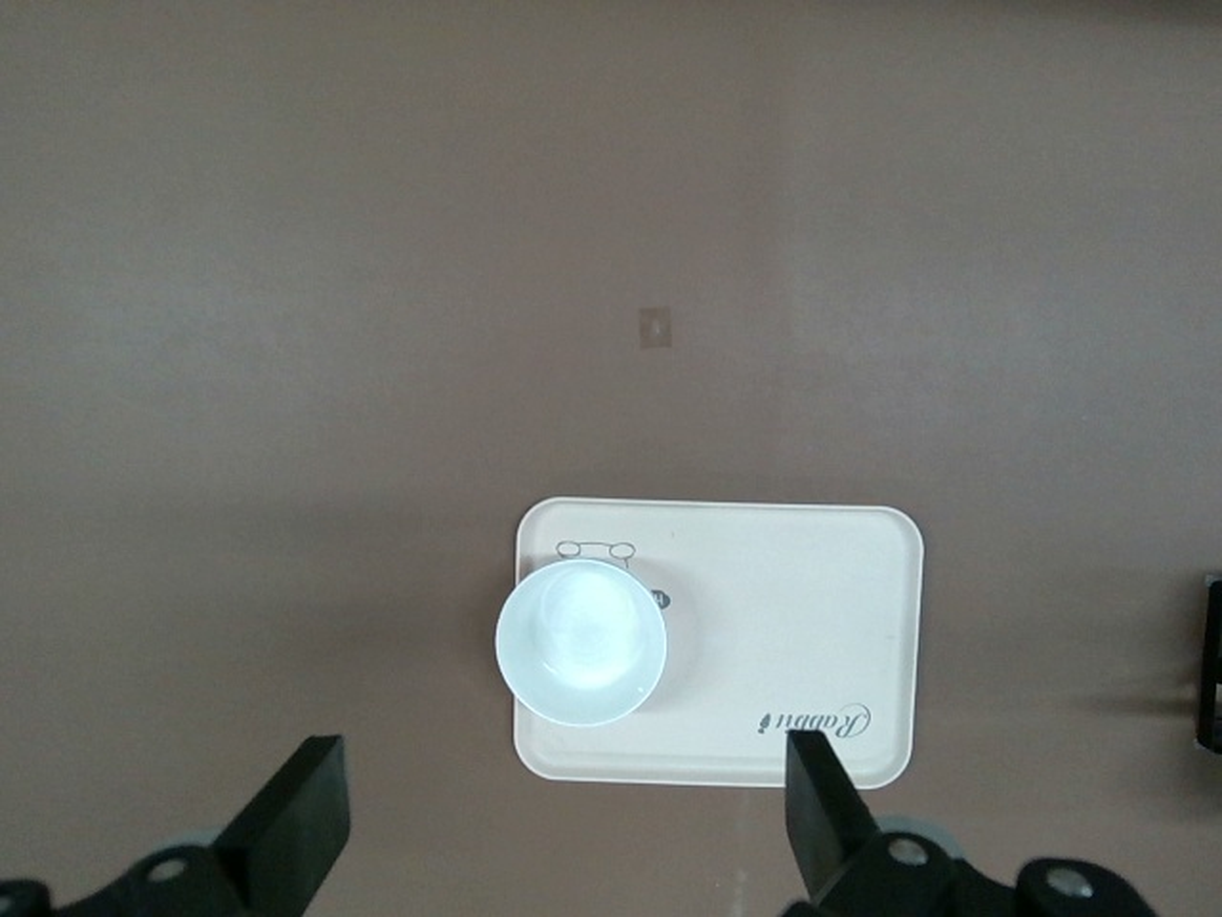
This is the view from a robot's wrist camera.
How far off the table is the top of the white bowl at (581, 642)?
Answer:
approx. 48 mm
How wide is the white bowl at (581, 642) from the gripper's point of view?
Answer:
approx. 118 mm
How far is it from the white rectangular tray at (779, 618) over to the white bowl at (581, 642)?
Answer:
approx. 153 mm
